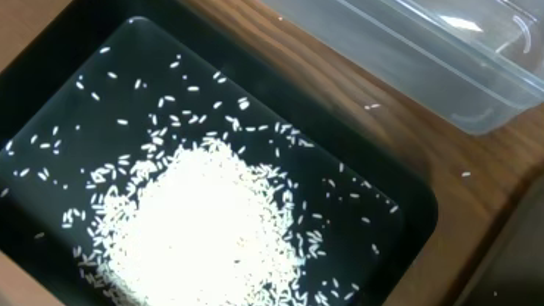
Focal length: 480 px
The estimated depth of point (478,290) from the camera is 30.6 centimetres.
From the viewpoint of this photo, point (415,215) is 31.4 centimetres away.
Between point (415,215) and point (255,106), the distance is 13.3 centimetres.
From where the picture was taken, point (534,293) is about 30.6 centimetres away.
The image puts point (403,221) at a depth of 31.9 centimetres.
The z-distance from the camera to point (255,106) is 34.1 centimetres.
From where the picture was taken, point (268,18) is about 36.6 centimetres away.
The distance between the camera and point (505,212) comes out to 32.5 centimetres.
